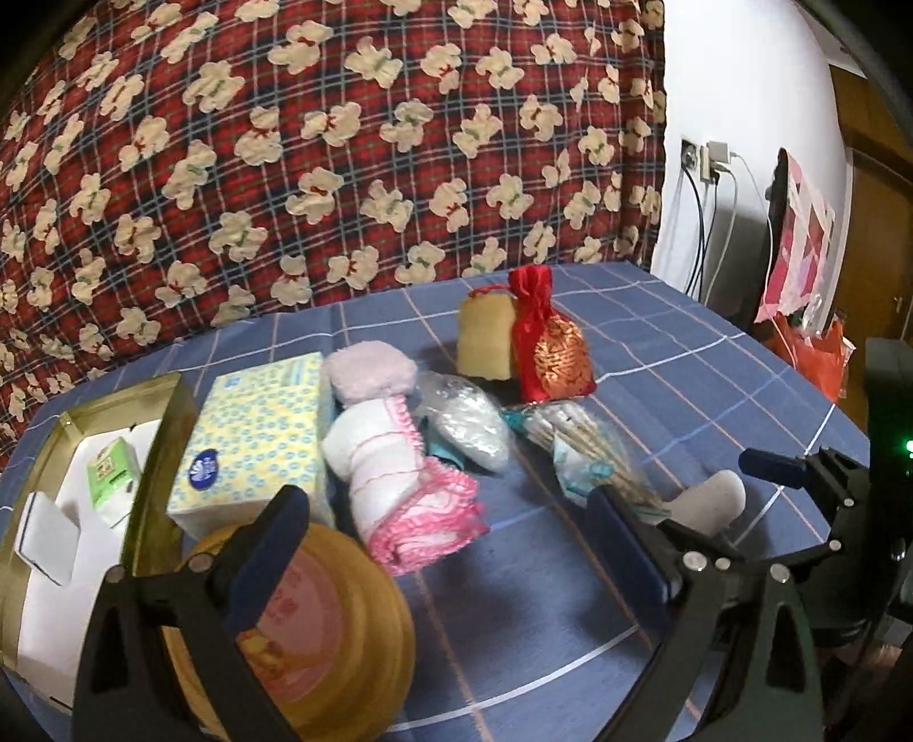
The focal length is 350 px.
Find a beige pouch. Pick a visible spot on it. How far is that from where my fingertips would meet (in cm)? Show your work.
Where the fingertips would meet: at (446, 481), depth: about 13.1 cm
Beige pouch: at (483, 337), depth: about 25.6 cm
Forward = object depth - fingertip depth = 25.6 - 13.1 = 12.5 cm
Right of the fingertips: about 2.7 cm
Down from the fingertips: about -7.4 cm
Straight-line distance = sqrt(forward^2 + right^2 + down^2) = sqrt(12.5^2 + 2.7^2 + (-7.4)^2) = 14.8 cm
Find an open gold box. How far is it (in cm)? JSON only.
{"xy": [166, 433], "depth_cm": 18.8}
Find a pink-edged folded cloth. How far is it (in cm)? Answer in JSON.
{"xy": [411, 490], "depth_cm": 15.1}
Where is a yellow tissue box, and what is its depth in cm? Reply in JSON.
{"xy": [250, 433], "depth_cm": 17.4}
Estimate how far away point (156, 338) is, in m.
0.365
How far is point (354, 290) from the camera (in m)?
0.471
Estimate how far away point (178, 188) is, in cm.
26.6
